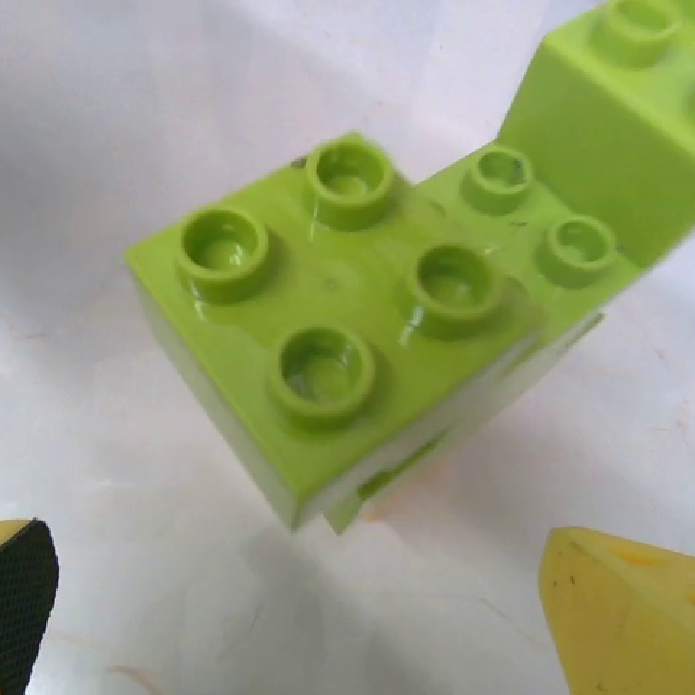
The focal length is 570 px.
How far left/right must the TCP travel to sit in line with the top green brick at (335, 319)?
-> Right by 0.004 m
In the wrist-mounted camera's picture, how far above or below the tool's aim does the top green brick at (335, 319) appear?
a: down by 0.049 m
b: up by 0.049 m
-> b
